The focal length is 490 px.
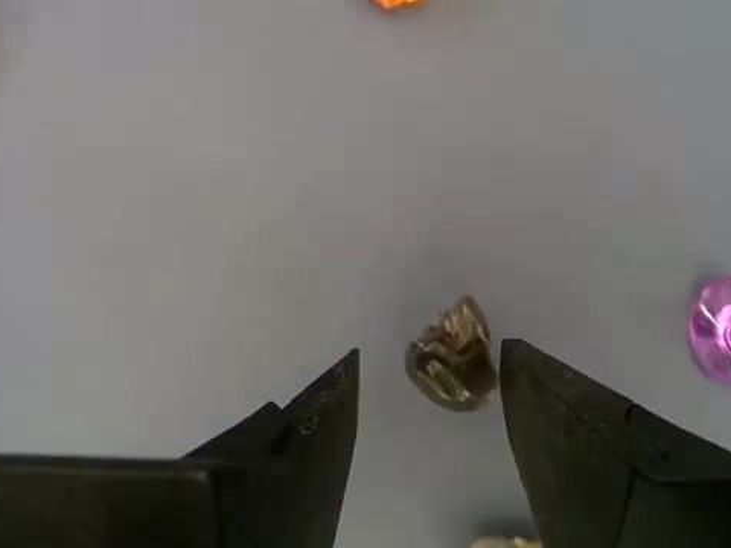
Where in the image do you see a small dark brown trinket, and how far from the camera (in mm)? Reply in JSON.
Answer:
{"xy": [453, 353], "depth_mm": 111}

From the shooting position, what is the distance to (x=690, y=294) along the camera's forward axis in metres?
0.111

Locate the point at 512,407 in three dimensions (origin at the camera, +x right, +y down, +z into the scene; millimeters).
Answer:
(29, 26, 96)

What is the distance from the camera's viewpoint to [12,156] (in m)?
0.136

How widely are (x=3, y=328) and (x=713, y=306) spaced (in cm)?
18.1

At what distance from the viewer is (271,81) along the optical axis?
0.126m

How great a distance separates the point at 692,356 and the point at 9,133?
0.184 m

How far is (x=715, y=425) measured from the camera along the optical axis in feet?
0.362

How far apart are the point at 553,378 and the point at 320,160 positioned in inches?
2.95

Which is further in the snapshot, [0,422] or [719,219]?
[0,422]

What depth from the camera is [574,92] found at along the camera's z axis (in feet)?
0.377

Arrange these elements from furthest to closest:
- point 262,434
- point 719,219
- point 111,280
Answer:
point 111,280, point 719,219, point 262,434

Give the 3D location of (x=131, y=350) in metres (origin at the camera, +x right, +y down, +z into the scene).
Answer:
(-0.062, 0.020, 0.131)

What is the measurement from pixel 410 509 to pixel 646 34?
0.126 metres

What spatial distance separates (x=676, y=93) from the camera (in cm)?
11.2

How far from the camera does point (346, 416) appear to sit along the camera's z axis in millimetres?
80

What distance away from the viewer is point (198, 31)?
0.421 feet

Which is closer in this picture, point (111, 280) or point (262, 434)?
point (262, 434)
